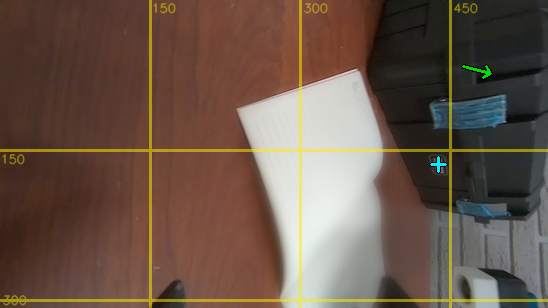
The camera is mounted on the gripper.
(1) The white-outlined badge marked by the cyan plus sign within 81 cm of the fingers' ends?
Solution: Yes
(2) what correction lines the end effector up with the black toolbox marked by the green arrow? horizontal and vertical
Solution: Right by 20.6 cm and up by 1.6 cm
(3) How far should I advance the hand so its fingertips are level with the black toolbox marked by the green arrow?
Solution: 20.5 cm
